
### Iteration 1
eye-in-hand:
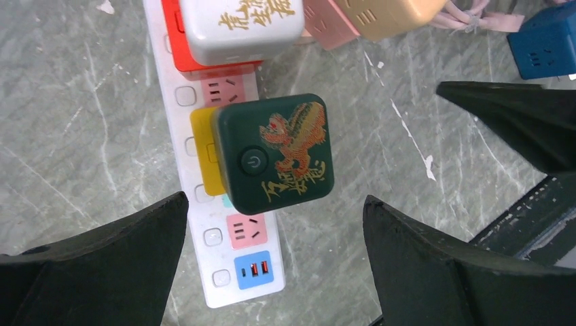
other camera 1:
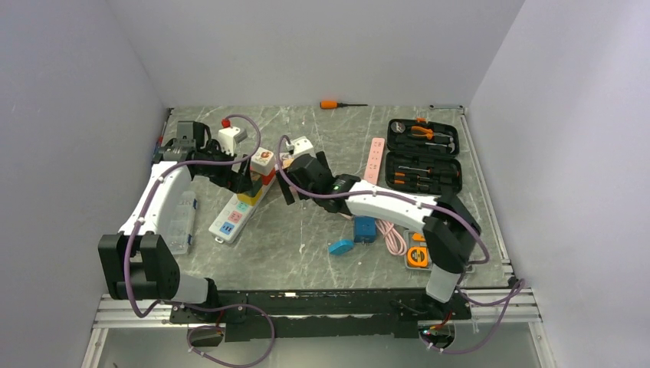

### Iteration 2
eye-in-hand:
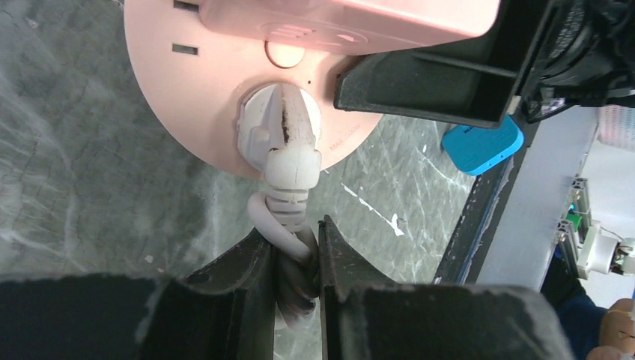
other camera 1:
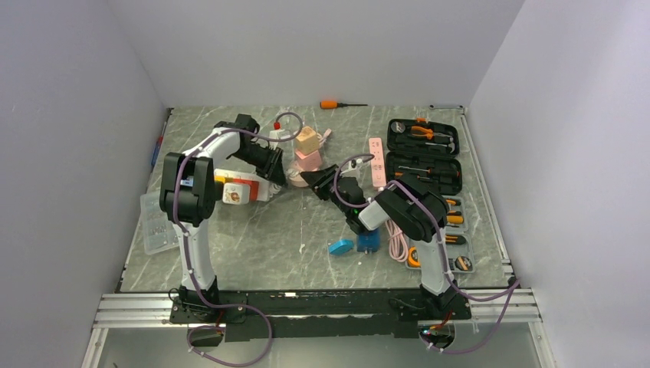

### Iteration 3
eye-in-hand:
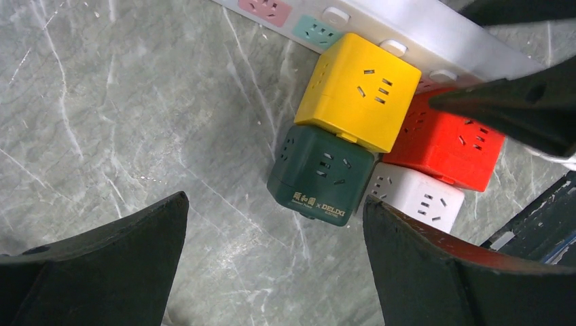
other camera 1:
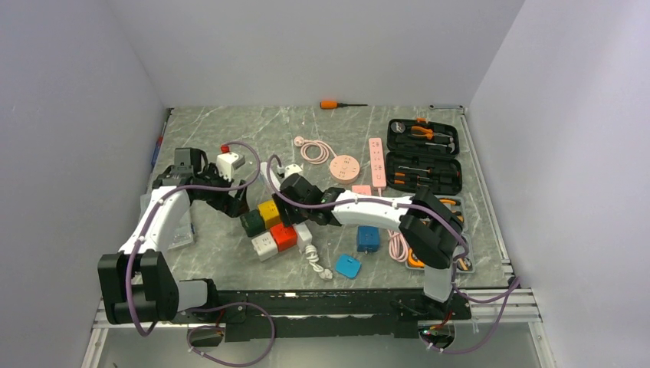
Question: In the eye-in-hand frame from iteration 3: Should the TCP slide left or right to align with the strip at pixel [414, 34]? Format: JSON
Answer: {"result": "right"}

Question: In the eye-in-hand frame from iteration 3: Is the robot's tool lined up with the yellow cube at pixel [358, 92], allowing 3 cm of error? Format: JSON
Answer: {"result": false}

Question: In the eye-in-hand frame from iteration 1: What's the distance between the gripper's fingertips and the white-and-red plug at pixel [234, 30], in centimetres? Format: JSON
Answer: {"result_cm": 8.2}

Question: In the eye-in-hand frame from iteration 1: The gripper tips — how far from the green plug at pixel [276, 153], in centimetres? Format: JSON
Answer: {"result_cm": 2.3}

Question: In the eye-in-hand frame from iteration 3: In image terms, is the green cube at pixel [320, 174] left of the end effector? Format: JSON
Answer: {"result": false}

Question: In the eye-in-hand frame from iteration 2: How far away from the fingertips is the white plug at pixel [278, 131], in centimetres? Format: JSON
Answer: {"result_cm": 5.7}

